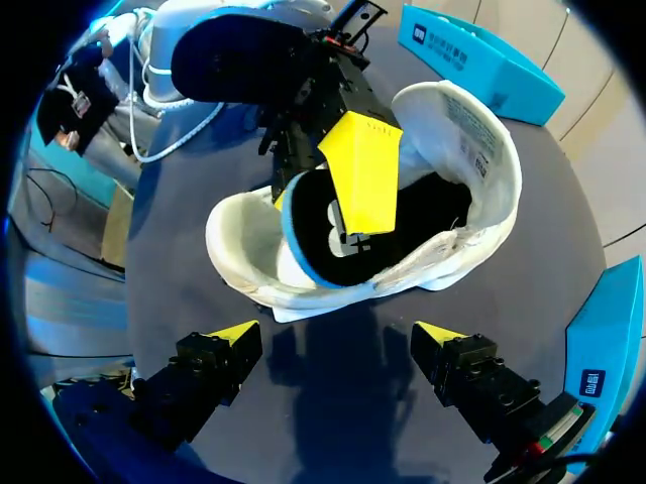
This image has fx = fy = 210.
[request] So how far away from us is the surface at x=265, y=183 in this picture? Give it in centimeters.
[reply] Estimated at 23.1 cm.
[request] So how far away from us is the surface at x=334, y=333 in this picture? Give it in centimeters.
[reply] Estimated at 18.5 cm.
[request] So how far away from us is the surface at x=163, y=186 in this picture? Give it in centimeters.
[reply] Estimated at 24.2 cm.
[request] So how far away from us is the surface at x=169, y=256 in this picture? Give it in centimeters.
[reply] Estimated at 20.9 cm.
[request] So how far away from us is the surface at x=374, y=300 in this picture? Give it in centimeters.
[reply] Estimated at 19.2 cm.
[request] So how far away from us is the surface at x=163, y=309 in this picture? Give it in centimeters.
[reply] Estimated at 19.0 cm.
